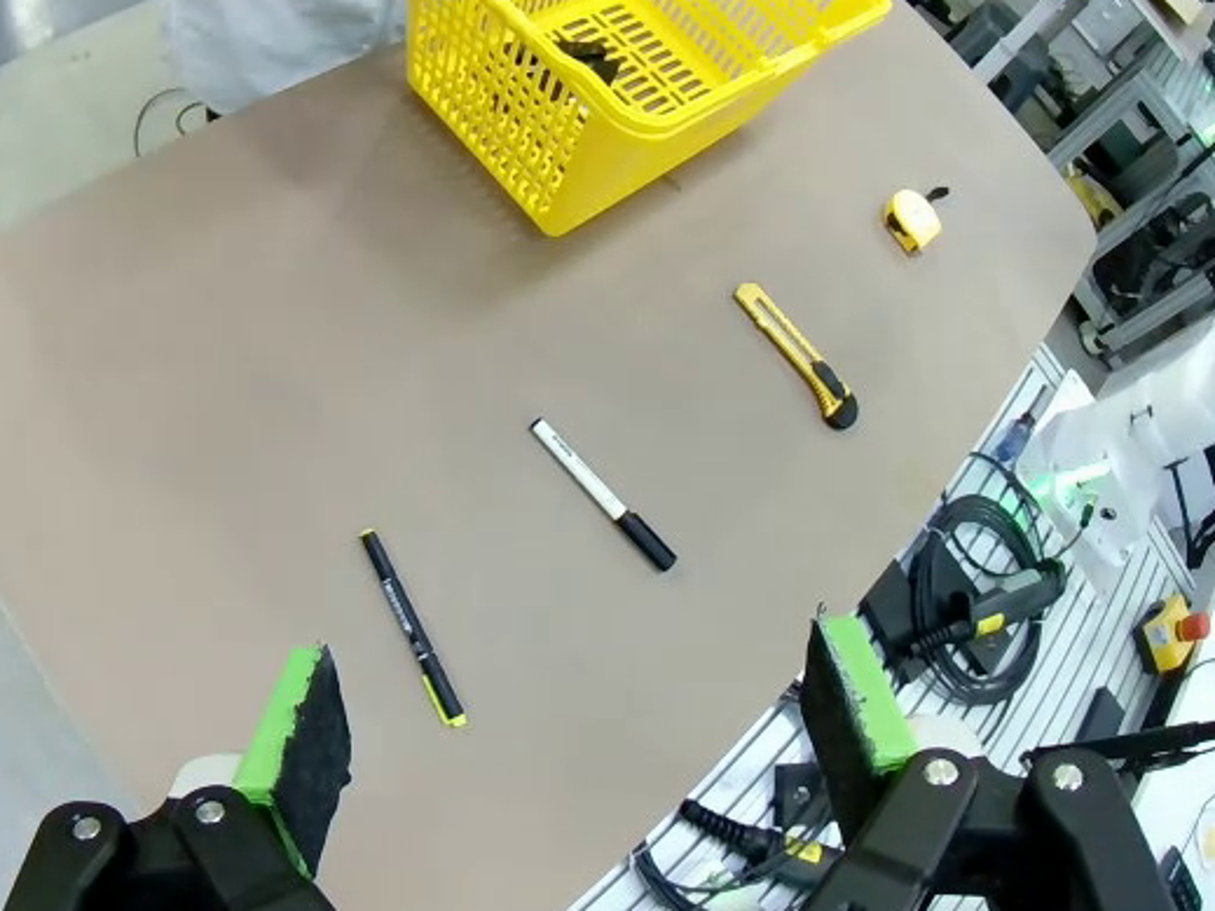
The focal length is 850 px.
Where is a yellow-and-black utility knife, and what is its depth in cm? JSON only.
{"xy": [836, 403], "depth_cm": 65.3}
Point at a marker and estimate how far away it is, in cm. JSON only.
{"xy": [630, 521], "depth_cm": 57.0}
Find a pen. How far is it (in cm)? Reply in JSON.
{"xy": [443, 696], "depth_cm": 49.3}
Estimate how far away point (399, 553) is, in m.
0.526
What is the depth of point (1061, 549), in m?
0.859
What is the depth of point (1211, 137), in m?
1.567
